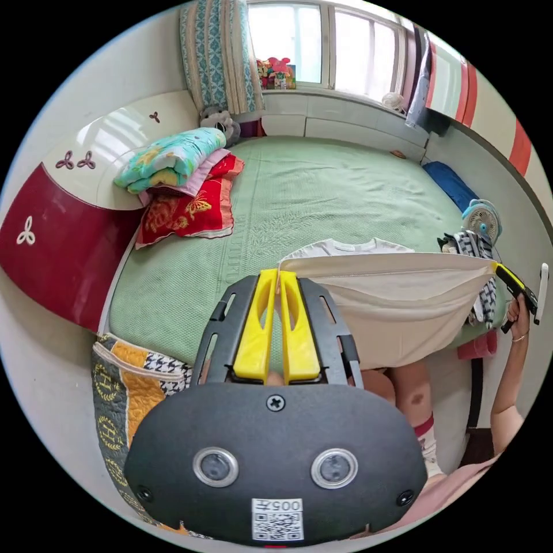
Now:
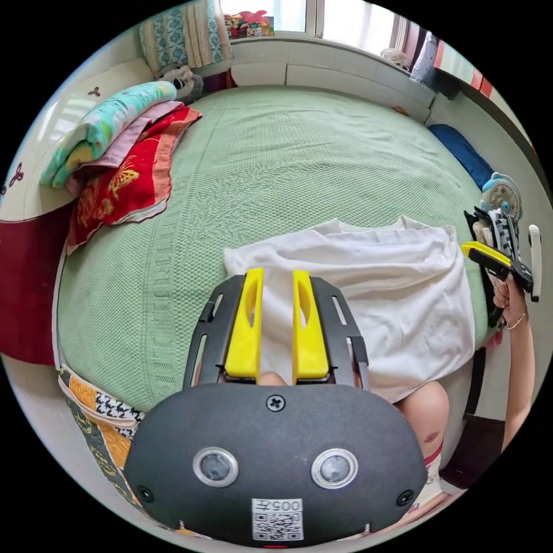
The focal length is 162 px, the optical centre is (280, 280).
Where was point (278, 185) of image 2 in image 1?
[303, 227]
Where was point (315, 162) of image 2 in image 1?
[324, 214]
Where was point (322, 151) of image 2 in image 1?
[330, 205]
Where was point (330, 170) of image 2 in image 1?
[334, 219]
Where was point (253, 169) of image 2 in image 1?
[287, 216]
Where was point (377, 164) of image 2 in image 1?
[366, 212]
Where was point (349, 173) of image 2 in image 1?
[345, 220]
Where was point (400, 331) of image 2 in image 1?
[375, 312]
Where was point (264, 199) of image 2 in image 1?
[295, 235]
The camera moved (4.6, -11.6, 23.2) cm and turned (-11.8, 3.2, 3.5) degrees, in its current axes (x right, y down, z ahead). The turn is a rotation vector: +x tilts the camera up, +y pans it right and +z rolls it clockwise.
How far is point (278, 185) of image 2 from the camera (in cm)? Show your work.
Match in image 1: (303, 227)
Lens distortion: too large to triangulate
Depth by eye ≈ 32.8 cm
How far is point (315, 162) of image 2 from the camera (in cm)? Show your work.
Match in image 1: (324, 214)
Lens distortion: too large to triangulate
Depth by eye ≈ 35.0 cm
